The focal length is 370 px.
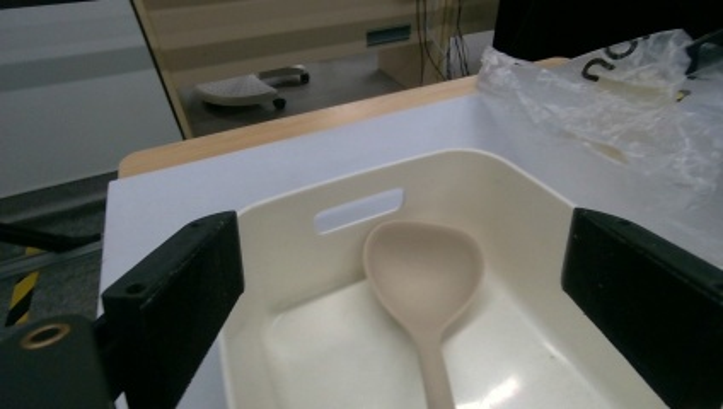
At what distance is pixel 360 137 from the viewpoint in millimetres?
464

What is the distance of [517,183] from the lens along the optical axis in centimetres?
24.7

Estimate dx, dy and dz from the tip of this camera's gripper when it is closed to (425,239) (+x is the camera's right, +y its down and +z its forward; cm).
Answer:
(3.8, 2.0, 16.3)

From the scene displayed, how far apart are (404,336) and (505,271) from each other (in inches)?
3.60

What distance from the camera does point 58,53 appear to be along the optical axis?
1080 millimetres

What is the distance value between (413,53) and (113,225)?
1.567 meters

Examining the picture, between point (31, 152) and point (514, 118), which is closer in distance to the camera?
point (514, 118)

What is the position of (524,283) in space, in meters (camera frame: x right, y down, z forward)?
(0.118, 0.058, 0.265)

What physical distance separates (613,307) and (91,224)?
4.915 feet

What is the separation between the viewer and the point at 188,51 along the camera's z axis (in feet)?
4.162

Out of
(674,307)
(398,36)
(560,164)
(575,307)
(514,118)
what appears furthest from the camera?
(398,36)

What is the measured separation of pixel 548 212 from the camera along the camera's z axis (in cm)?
23.2

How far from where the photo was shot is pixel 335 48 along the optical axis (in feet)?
4.872

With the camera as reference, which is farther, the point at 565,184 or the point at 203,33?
the point at 203,33

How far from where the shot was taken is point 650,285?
0.073 meters

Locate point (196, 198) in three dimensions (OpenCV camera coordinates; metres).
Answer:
(-0.168, -0.005, 0.379)

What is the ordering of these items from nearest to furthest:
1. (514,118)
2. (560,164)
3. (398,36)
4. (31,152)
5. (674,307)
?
(674,307), (560,164), (514,118), (31,152), (398,36)

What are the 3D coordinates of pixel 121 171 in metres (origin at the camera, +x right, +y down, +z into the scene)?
(-0.295, -0.040, 0.454)

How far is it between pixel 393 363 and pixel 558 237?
0.133 m

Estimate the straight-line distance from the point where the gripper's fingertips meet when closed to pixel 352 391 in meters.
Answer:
0.162

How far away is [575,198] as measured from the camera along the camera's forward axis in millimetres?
366

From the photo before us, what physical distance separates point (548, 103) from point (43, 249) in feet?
4.492

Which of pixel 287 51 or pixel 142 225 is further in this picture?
pixel 287 51

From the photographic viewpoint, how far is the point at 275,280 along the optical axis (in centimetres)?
25.8

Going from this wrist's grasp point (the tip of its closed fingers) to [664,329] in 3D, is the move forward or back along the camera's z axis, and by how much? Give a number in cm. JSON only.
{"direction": "back", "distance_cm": 4.2}

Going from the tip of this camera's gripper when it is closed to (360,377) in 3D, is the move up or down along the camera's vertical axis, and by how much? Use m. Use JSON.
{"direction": "down", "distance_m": 0.105}

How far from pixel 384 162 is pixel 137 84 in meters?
1.157
